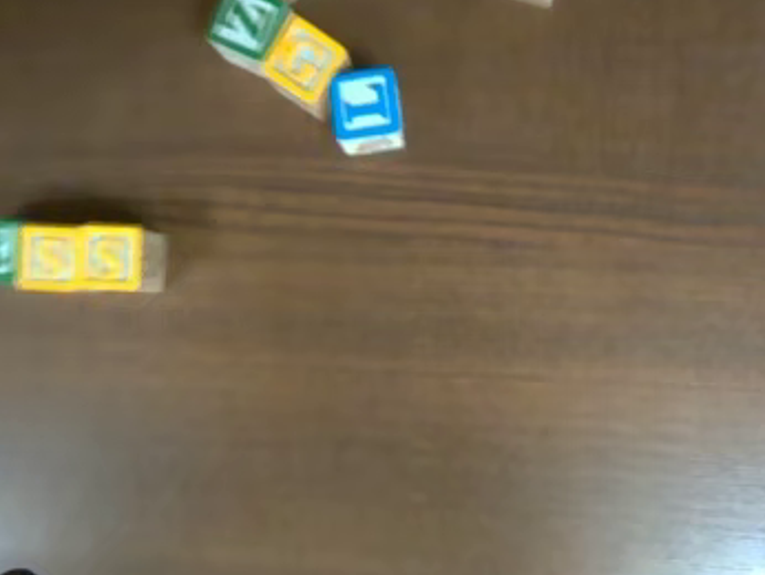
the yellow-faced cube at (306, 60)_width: 31 mm
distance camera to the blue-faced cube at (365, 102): 332 mm
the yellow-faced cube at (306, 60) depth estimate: 333 mm
